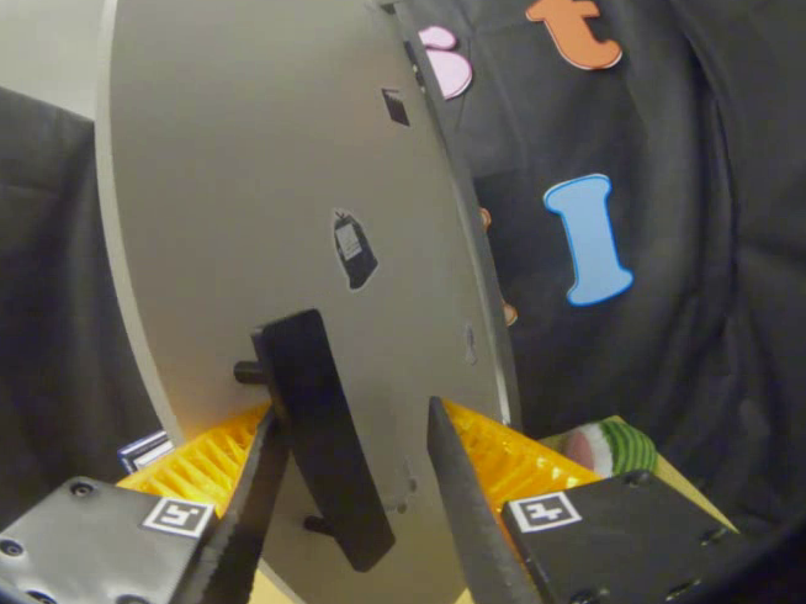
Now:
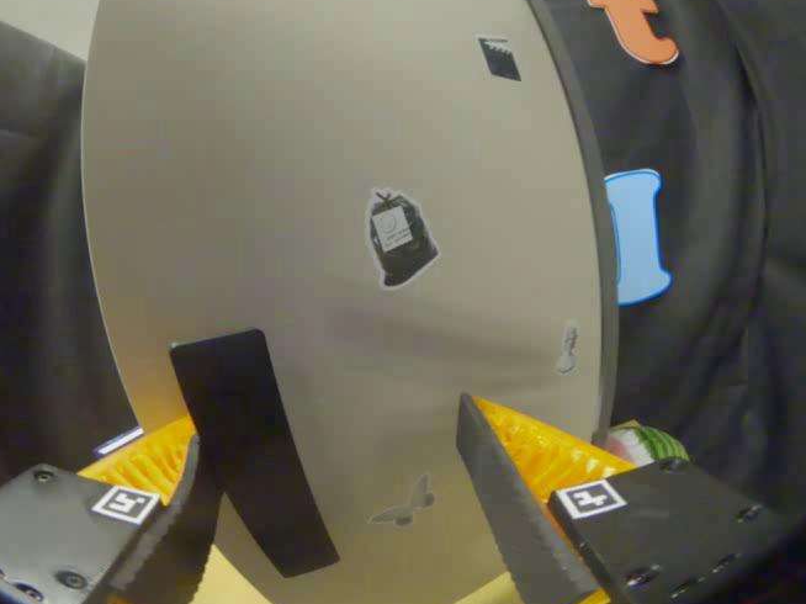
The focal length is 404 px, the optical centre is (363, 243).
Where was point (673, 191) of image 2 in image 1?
[627, 191]
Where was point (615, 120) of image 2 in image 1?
[561, 128]
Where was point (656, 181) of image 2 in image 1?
[605, 184]
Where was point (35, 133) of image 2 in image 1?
[50, 189]
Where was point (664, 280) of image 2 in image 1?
[626, 278]
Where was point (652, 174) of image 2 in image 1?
[601, 178]
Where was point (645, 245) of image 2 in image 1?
[601, 247]
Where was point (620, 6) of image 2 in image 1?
[559, 16]
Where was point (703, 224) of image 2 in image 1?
[661, 221]
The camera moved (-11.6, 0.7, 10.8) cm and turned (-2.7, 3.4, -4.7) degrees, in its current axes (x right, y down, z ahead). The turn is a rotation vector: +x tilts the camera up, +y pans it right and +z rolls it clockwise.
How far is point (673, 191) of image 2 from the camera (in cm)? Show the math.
In image 1: (627, 191)
Lens distortion: too large to triangulate
Estimated depth ≈ 66.3 cm
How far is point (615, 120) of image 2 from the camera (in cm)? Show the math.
In image 1: (561, 128)
Lens distortion: too large to triangulate
Estimated depth ≈ 68.7 cm
